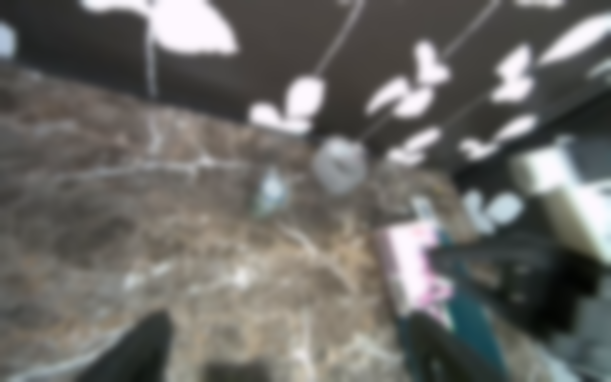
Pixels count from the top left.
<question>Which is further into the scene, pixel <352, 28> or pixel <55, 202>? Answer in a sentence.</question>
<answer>The more distant is pixel <352, 28>.</answer>
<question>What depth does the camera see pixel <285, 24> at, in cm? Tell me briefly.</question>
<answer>About 32.4 cm from the camera.</answer>
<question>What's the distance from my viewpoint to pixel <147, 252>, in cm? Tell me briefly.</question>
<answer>Estimated at 25.2 cm.</answer>
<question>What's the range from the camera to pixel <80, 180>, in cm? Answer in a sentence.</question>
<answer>That's 24.7 cm.</answer>
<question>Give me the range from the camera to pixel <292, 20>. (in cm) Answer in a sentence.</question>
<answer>The camera is 32.1 cm from pixel <292, 20>.</answer>
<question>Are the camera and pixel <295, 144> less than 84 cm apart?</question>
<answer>yes</answer>
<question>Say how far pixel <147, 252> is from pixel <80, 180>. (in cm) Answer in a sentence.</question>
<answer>It's about 10.4 cm.</answer>
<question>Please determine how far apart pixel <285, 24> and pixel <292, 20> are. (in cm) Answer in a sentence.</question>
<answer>It's about 1.1 cm.</answer>
